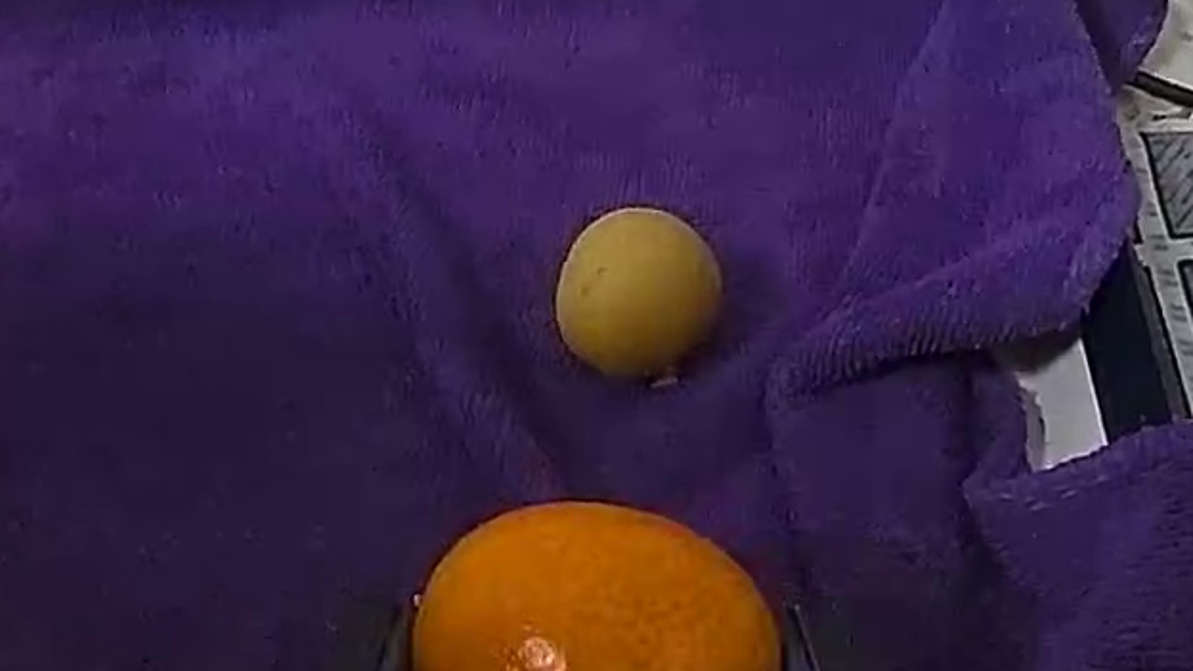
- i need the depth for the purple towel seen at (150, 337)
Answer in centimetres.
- I'd say 19.4 cm.
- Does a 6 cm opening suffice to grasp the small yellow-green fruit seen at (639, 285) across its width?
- yes
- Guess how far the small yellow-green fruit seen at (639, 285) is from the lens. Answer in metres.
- About 0.171 m from the camera.
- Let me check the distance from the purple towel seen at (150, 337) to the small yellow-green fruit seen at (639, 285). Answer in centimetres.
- Close to 8.7 cm.
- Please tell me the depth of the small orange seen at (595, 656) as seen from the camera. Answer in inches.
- It's roughly 4.1 in from the lens.
